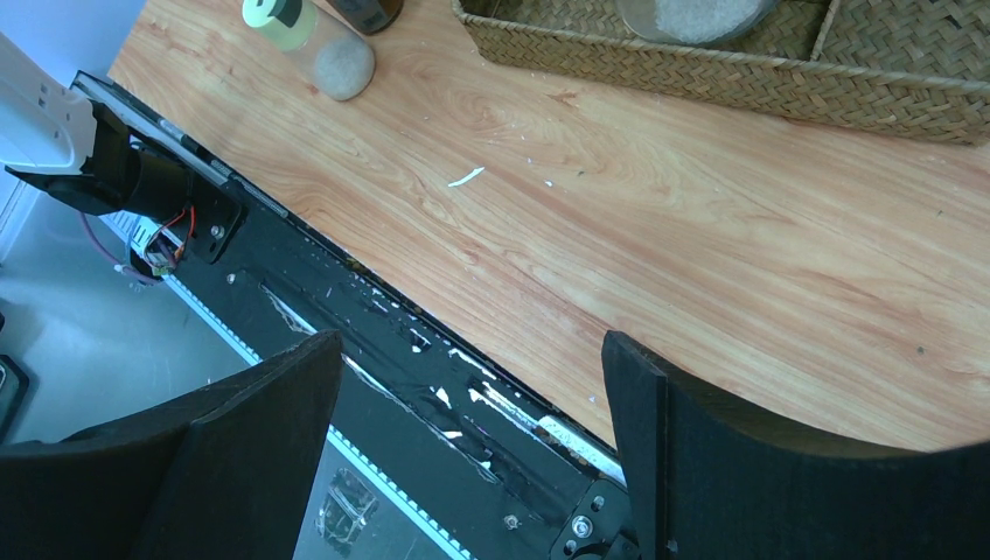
Tell me the along-axis distance from the gripper's tips to the black rail @ 387,351. A rough figure will do.
6 inches.
In a straight line, how far is the grey cap @ 343,69 from the fingertips? A rough figure will do.
15 inches.
State the lateral offset of the black rail @ 387,351 with respect to the gripper tips. A rough figure will do.
Left by 3 inches.
